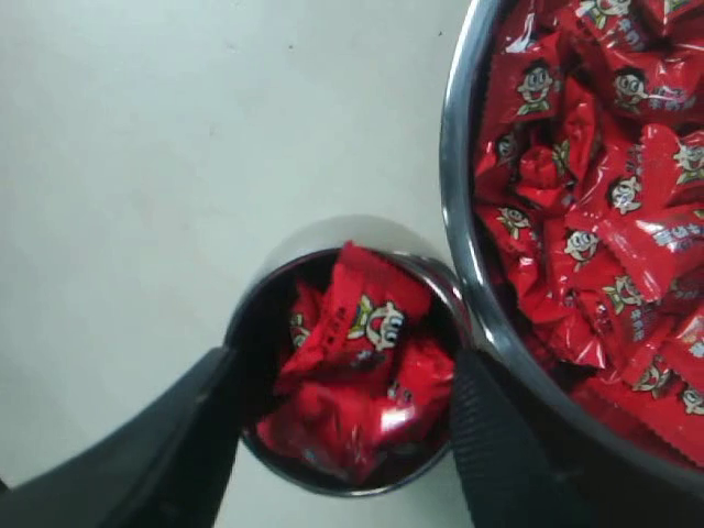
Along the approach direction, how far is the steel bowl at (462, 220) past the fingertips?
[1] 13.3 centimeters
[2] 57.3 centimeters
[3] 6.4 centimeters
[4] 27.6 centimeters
3
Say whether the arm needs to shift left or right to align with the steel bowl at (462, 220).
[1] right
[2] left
1
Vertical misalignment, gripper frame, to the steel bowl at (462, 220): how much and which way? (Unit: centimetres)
Up by 1.7 centimeters
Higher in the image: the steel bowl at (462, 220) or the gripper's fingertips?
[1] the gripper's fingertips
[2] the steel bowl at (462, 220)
2
